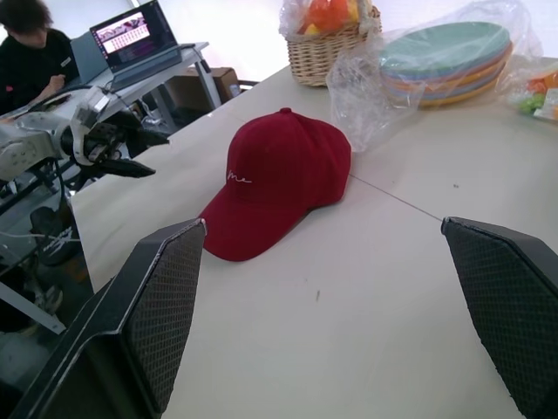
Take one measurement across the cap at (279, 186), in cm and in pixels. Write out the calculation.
Actual size ~ 20.5 cm
Endpoints: (249, 258), (308, 118)
Apparent size = sqrt((308 - 249)**2 + (258 - 118)**2) = 152 px
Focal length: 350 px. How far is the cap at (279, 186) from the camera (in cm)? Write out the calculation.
Depth = focal length * actual size / apparent size = 350 * 20.5 / 152 = 47.2 cm
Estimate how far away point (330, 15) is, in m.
0.625
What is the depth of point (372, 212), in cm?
43.7
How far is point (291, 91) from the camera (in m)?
0.781
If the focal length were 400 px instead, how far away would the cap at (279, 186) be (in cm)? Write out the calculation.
Depth = focal length * actual size / apparent size = 400 * 20.5 / 152 = 53.9 cm
